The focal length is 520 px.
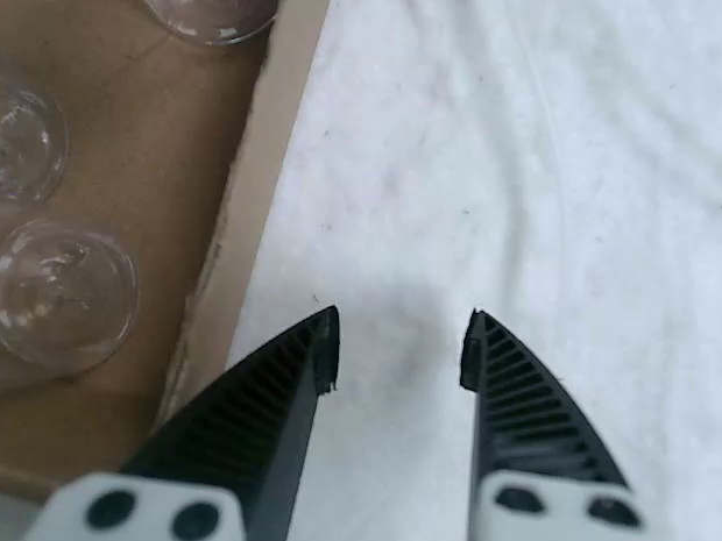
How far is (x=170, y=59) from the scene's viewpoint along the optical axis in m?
0.147

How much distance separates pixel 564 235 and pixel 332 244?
0.063 metres

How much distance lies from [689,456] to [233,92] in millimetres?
158

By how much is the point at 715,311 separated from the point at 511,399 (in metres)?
0.080

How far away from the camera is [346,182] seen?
14.5 cm

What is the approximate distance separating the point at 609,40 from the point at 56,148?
0.155m

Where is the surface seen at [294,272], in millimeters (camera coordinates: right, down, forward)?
(-18, 1, 143)

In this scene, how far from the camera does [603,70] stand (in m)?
0.145

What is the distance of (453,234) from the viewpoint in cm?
14.3

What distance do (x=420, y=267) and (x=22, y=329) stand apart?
107 mm

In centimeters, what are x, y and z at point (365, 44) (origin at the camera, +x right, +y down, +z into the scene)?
(0.1, -6.3, 14.8)

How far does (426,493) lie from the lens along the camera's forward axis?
140 millimetres

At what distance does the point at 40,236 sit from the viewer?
14.3cm

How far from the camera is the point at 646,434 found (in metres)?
0.138

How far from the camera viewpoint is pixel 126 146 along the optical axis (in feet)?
0.478

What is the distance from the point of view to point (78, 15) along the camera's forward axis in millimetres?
147

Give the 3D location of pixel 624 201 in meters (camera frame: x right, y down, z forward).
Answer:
(0.072, -0.019, 0.143)

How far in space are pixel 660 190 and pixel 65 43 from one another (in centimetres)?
16.9
